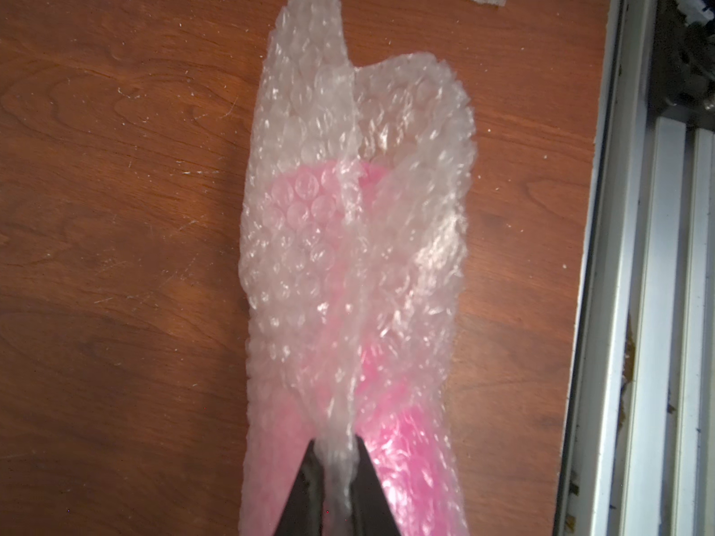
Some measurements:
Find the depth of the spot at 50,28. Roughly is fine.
I'd estimate 20 cm.
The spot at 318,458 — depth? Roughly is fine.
Depth: 8 cm.
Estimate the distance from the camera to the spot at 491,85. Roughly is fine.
About 23 cm from the camera.
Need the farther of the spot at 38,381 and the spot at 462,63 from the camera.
Looks like the spot at 462,63.
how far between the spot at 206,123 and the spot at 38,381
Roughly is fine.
They're about 17 cm apart.
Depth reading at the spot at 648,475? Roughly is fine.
Close to 19 cm.
